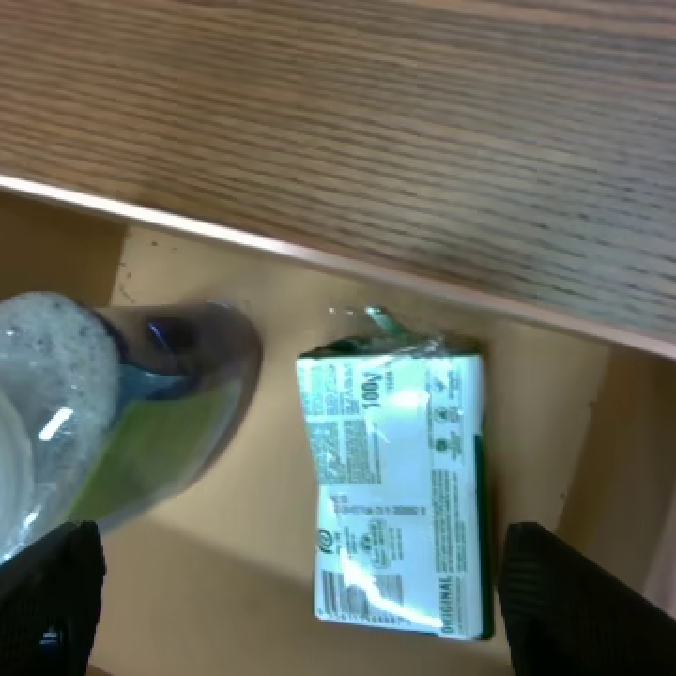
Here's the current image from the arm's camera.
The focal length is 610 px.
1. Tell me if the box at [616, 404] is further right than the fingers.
yes
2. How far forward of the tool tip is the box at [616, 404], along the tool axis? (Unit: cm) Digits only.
9
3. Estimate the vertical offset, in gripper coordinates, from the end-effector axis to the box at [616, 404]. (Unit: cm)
down: 3
